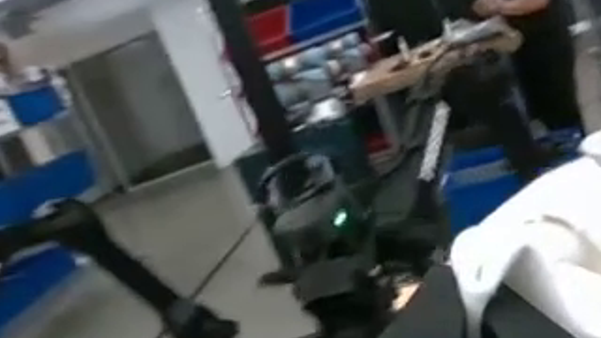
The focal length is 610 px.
less depth (the spot at x=320, y=68 vs the spot at x=21, y=107):
The spot at x=320, y=68
the spot at x=361, y=122 depth value:
291 cm
more distant of the spot at x=372, y=0 / the spot at x=337, y=104:
The spot at x=372, y=0
camera proximity the spot at x=23, y=323 vs the spot at x=183, y=308:
The spot at x=183, y=308
